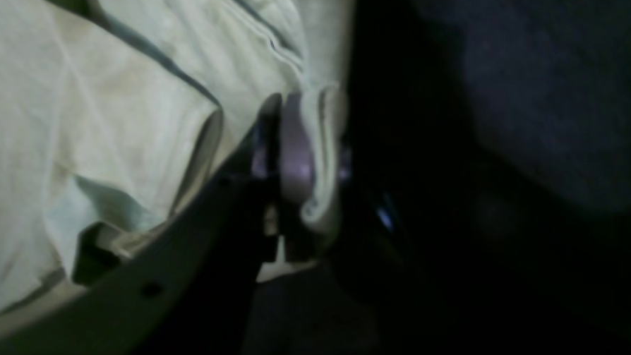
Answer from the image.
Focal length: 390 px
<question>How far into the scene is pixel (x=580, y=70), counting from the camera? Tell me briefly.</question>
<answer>Approximately 3.8 inches.</answer>
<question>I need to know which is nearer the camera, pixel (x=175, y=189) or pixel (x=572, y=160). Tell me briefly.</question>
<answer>Pixel (x=572, y=160), by the look of it.</answer>
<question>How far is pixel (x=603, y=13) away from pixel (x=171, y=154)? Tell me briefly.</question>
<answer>approx 5.8 inches</answer>
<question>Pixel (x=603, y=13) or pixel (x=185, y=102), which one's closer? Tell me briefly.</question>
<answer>Pixel (x=603, y=13), it seems.</answer>
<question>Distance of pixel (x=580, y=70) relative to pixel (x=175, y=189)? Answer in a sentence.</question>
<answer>That's roughly 5.6 inches.</answer>
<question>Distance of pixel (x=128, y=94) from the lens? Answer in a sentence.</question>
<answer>The camera is 6.4 inches from pixel (x=128, y=94).</answer>
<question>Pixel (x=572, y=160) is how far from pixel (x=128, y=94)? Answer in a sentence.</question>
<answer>They're about 6.4 inches apart.</answer>
